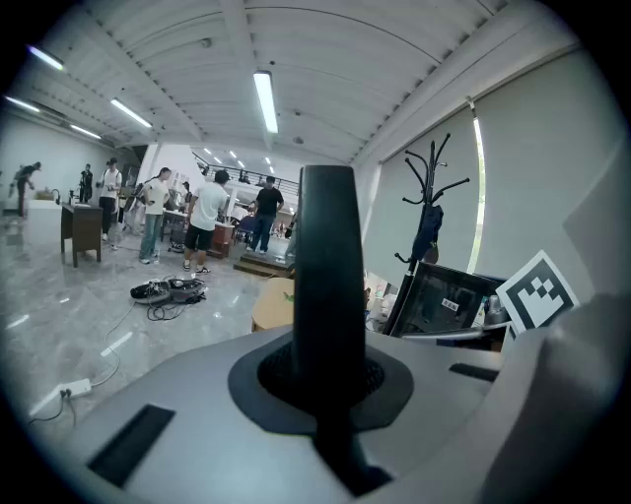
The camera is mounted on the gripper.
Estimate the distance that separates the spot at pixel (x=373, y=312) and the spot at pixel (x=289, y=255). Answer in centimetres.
~315.9 cm.
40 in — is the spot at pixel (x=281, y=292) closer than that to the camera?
No.
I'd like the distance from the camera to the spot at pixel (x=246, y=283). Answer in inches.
~92.5 in.
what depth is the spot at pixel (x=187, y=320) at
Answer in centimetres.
~109.7 cm.
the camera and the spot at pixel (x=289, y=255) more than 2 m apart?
Yes.
